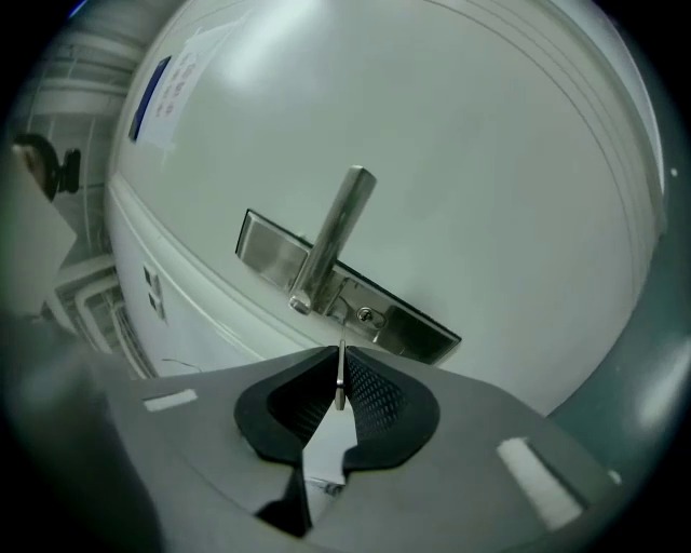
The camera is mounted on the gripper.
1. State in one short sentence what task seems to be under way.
The gripper seems to be approaching a door to work its lock or handle.
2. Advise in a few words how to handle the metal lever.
Grip it firmly and turn gently.
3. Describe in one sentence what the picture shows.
A wide-angle view shows a gripper with dark textured jaws in front of a pale door with a shiny metal handle and lock.
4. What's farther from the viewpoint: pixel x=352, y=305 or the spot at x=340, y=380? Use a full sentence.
Out of pixel x=352, y=305 and the spot at x=340, y=380, the one further from the camera is pixel x=352, y=305.
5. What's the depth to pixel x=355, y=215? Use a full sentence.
The depth of pixel x=355, y=215 is 4.2 inches.
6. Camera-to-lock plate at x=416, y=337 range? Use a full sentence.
In this image, the depth of the lock plate at x=416, y=337 is roughly 7.3 inches.
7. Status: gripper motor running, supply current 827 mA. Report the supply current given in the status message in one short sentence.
The supply current is 827 mA.
